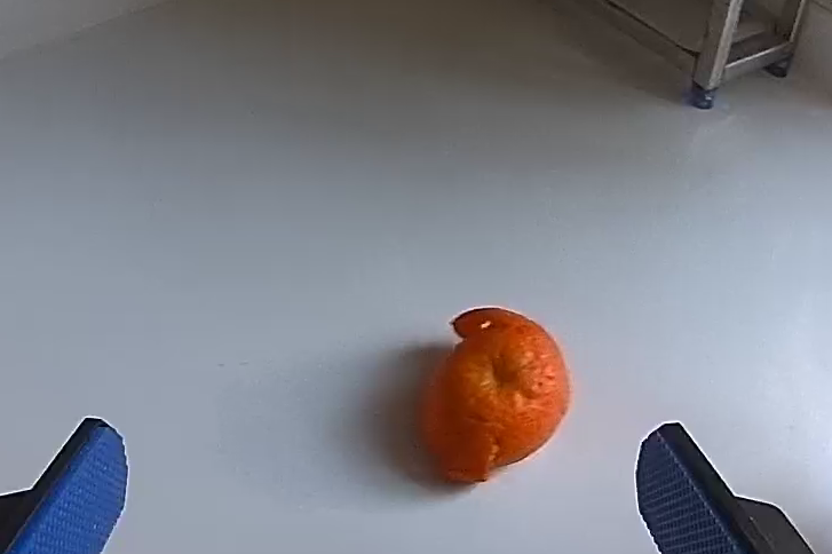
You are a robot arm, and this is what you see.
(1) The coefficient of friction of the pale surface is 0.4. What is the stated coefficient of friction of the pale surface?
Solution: The stated coefficient of friction of the pale surface is 0.4.
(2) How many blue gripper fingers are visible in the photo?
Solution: There are two blue gripper fingers visible.
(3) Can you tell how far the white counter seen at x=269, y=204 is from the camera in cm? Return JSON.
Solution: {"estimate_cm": 24.2}
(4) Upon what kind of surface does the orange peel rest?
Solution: On a smooth, pale grey surface
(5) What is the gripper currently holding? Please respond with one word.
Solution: Nothing
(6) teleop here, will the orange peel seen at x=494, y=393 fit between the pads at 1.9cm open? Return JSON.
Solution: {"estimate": false}
